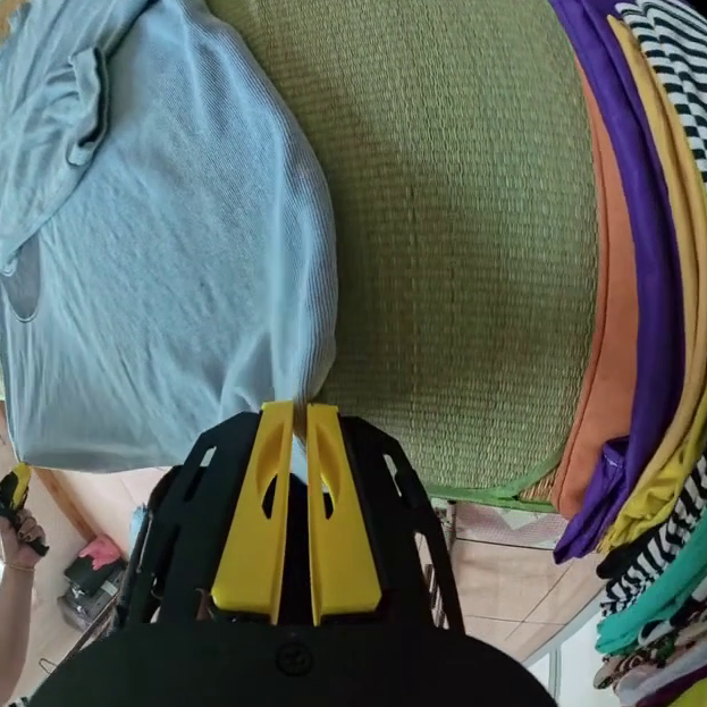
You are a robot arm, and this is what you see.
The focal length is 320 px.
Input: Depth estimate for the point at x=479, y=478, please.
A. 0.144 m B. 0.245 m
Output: B
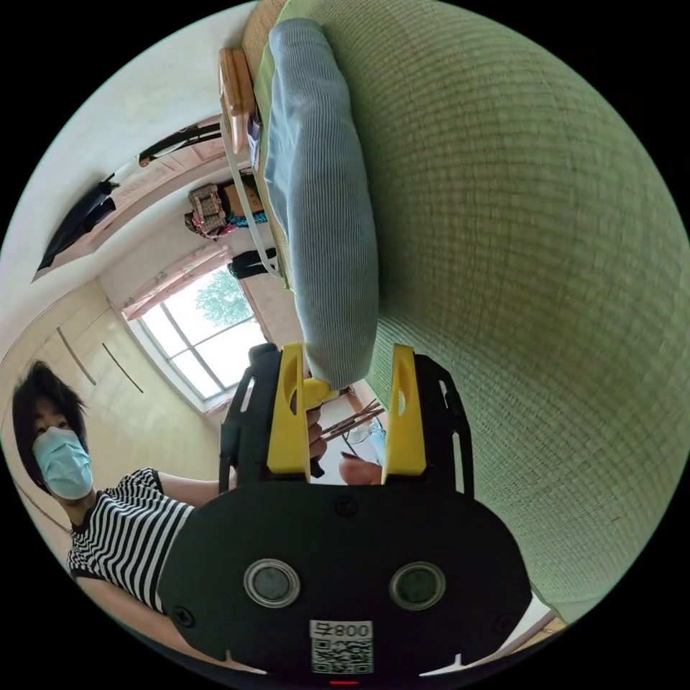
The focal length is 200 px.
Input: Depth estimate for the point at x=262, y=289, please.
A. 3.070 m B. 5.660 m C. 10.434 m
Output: A
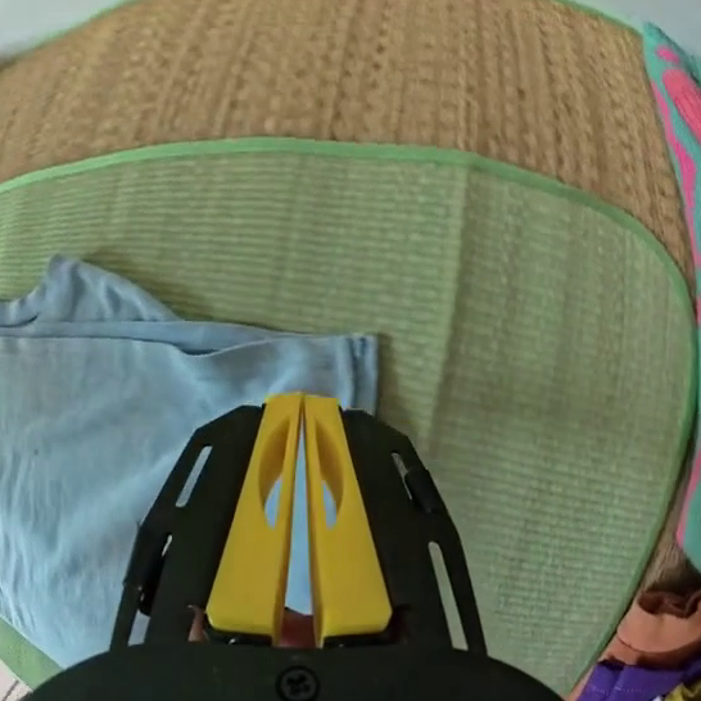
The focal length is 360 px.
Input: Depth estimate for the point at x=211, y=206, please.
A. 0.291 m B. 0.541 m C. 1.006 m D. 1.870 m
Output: A
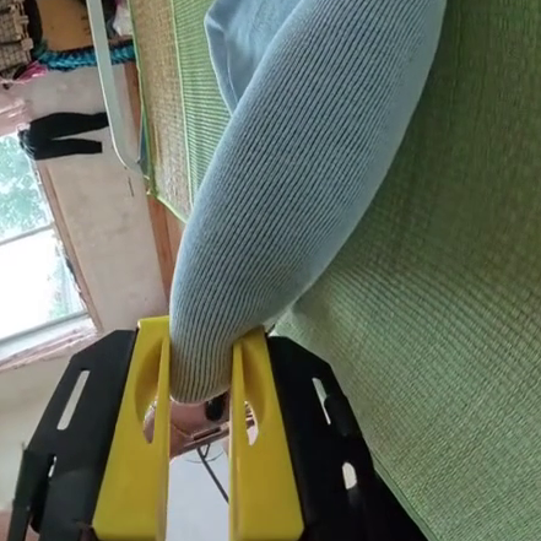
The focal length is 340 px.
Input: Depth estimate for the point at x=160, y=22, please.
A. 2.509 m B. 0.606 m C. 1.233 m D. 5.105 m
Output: B
